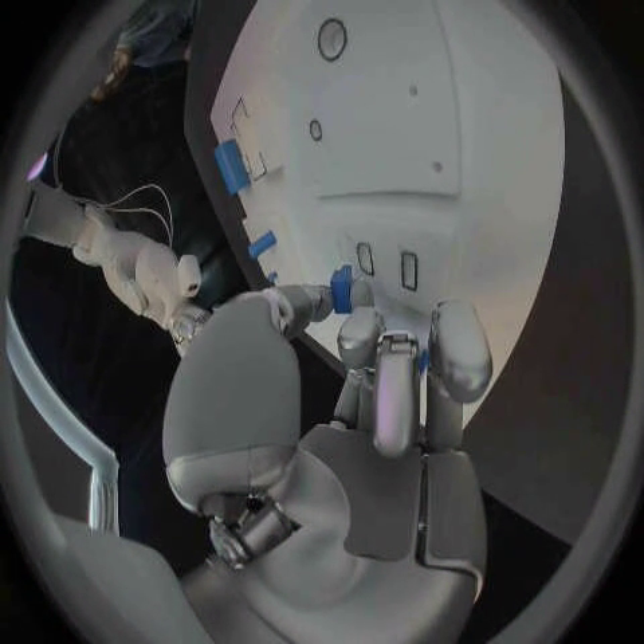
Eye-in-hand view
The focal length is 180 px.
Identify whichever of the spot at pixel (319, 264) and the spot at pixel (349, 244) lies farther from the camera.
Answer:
the spot at pixel (319, 264)
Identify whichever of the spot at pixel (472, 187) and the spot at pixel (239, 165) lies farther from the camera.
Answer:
the spot at pixel (239, 165)
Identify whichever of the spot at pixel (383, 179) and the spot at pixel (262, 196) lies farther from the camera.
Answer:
the spot at pixel (262, 196)
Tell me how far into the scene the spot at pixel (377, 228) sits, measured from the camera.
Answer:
0.115 m
